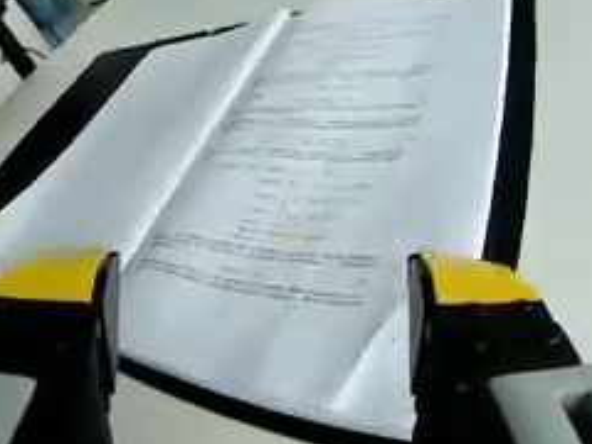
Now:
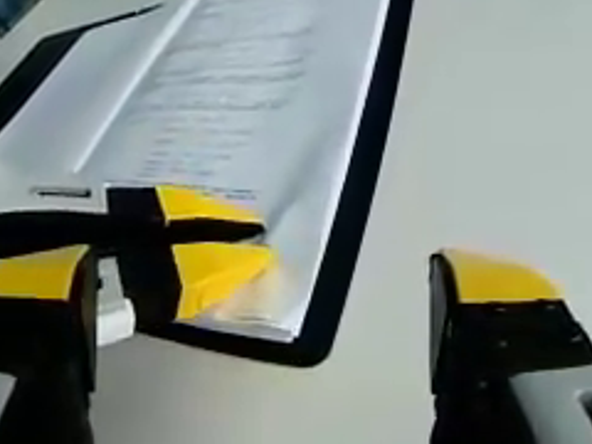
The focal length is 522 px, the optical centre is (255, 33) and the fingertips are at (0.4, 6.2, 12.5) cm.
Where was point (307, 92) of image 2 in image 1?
[427, 142]
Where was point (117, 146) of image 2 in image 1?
[200, 197]
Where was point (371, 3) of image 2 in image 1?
[490, 39]
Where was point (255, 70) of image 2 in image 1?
[363, 113]
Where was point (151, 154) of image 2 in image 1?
[245, 210]
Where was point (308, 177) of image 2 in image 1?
[438, 243]
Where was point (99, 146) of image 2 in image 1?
[178, 194]
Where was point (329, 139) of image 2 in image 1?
[460, 199]
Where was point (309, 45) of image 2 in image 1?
[425, 86]
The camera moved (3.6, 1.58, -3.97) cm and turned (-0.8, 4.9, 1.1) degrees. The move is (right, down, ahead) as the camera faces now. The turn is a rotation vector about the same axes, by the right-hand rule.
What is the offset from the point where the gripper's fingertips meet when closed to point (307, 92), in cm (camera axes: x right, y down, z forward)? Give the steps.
Same point in image 1: (427, 142)
Lens distortion: too large to triangulate
Depth ≈ 29.1 cm
Right of the camera = (x − centre x) × depth ÷ focal length = (307 − 255) × 29.1 ÷ 522 = 2.9 cm
Down from the camera = (y − centre y) × depth ÷ focal length = (92 − 33) × 29.1 ÷ 522 = 3.3 cm
Offset = (right, down, depth) − fingertips = (2.9, 3.3, 29.1) − (0.4, 6.2, 12.5) = (2.5, -2.9, 16.6) cm
Between the fingers? no
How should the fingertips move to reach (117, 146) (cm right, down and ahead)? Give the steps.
Same point in image 1: (200, 197)
Lens distortion: small
With the camera's turn undone = (200, 197) rotated by (0.8, -4.9, -1.1) degrees = (158, 192)
Disparity in y = 192 − 146 = 46 px
Pixels from centre = 192 − 33 = 159 px
Depth = (focal length × move down − pixels from centre × move ahead) ÷ disparity = (522 × 1.58 − 159 × (-3.97)) ÷ 46 = (824.76 − (-631.23)) ÷ 46 = 1455.99 ÷ 46 = 31.7 cm
Right of the camera ≈ -8.7 cm
Down from the camera ≈ 7.2 cm
Offset = (right, down, depth) − fingertips = (-8.7, 7.2, 31.7) − (0.4, 6.2, 12.5) = (-9.1, 1.0, 19.2) cm
Between the fingers? no
